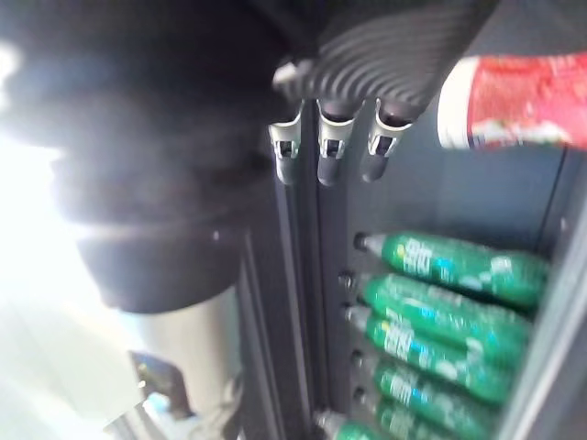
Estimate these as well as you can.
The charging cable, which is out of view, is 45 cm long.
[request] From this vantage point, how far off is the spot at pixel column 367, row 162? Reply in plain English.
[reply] Depth: 14.4 cm.
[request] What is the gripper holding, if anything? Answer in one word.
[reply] Nothing
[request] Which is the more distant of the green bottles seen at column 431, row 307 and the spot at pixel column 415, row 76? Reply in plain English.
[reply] Farther: the green bottles seen at column 431, row 307
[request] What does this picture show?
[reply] A dark robot hand with metallic fingertips is seen close up, with several green bottles and a red and white container in a dark grey compartment beyond it.
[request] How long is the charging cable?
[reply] 45 cm
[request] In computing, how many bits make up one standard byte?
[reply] Eight bits
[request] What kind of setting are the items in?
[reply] They are inside a dark grey bin or compartment.
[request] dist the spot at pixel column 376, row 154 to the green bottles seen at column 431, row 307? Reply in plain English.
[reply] Somewhere around 22.7 cm.
